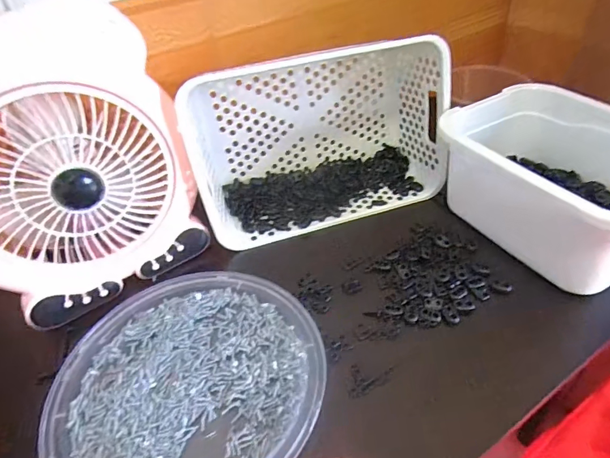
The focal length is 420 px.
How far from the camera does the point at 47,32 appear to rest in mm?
365

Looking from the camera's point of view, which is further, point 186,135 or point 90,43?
point 186,135

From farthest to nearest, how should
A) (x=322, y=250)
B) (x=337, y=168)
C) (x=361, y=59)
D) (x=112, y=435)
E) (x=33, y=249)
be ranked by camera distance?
(x=337, y=168) → (x=361, y=59) → (x=322, y=250) → (x=33, y=249) → (x=112, y=435)

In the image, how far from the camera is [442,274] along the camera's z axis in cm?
45.5

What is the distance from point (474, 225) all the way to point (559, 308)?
135 mm

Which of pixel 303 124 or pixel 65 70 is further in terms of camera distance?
pixel 303 124

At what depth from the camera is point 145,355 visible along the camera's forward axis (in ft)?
1.37

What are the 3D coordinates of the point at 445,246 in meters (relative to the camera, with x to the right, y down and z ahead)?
(0.168, 0.021, 0.488)

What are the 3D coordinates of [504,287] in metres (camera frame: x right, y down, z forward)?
(0.215, 0.062, 0.437)

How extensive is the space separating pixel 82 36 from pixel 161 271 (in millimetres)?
250

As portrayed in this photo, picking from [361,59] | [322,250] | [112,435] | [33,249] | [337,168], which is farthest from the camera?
[337,168]

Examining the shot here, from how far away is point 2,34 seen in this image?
352 millimetres

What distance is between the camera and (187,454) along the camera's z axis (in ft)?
1.15

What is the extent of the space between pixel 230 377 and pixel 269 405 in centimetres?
4.7

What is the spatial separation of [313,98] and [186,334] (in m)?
0.34

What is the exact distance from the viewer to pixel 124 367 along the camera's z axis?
16.14 inches

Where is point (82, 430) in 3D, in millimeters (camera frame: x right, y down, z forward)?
(-187, 171, 372)

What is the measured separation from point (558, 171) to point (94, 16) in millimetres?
557

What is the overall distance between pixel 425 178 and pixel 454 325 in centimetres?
23.6

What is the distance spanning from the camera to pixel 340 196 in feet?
1.91

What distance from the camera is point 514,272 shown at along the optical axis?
44.7 centimetres

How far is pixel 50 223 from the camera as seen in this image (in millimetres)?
422

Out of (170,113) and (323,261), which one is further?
(323,261)
